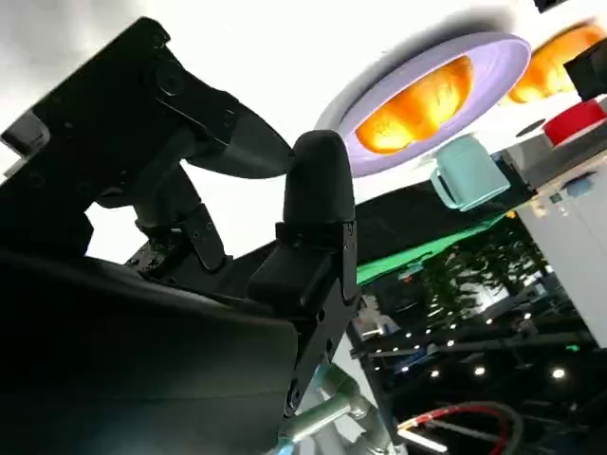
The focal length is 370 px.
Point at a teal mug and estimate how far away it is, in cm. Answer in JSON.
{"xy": [466, 170], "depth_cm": 53.3}
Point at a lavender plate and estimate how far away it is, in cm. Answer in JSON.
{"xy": [508, 57], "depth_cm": 32.0}
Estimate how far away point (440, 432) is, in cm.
477.1
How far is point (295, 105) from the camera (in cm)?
27.3
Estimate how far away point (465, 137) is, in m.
0.546
